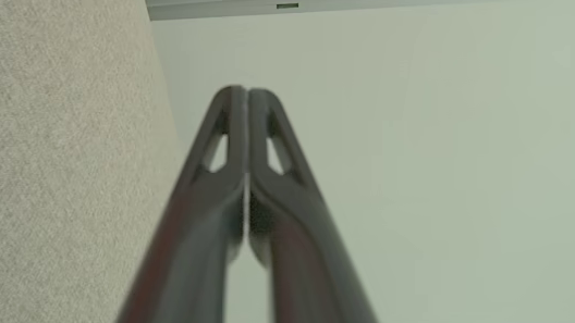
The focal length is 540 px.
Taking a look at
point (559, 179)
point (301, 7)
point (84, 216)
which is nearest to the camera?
point (84, 216)

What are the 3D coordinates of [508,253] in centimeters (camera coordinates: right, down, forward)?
(43.7, 18.0, 116.5)

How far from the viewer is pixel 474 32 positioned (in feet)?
2.65

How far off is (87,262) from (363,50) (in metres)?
0.62

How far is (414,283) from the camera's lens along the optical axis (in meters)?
1.24

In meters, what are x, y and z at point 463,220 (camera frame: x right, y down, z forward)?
(0.332, 0.108, 1.094)

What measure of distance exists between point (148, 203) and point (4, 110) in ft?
0.64

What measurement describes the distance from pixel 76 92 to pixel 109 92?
4.4 centimetres

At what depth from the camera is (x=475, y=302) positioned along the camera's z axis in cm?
128.7

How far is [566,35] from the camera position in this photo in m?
0.81

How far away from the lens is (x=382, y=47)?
82.3 cm

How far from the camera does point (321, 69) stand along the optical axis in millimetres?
850

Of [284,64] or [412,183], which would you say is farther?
[412,183]

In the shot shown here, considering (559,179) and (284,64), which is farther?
(559,179)

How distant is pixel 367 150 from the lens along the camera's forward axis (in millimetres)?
972

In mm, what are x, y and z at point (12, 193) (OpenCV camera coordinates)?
(-117, 14, 218)

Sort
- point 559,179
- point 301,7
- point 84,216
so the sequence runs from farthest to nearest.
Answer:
point 559,179
point 301,7
point 84,216

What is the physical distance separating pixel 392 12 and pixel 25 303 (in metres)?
0.67

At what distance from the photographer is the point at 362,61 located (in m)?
0.84

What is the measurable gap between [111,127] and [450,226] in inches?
35.64

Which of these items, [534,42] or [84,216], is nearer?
[84,216]

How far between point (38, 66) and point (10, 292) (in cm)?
10.0

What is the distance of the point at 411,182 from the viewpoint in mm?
1025
